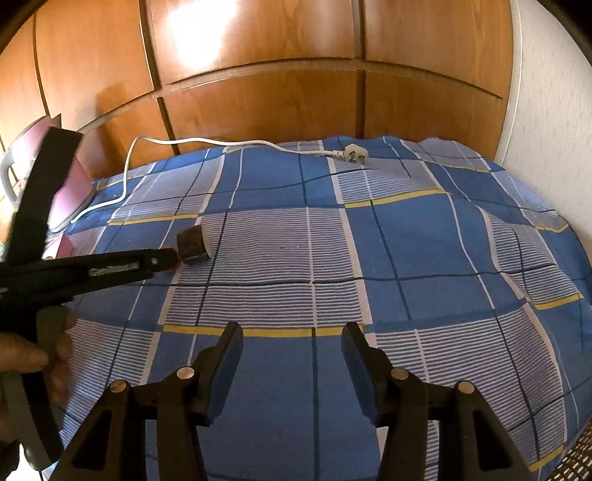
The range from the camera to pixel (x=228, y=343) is nine centimetres.
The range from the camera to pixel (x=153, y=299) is nineteen centimetres.
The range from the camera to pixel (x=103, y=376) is thirteen centimetres.
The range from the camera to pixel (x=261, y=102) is thirty-nine centimetres.
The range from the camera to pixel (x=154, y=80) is thirty-three centimetres.
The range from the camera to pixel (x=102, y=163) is forty-three centimetres.
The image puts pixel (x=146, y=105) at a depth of thirty-six centimetres.
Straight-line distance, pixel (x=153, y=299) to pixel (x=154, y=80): forty-three centimetres.
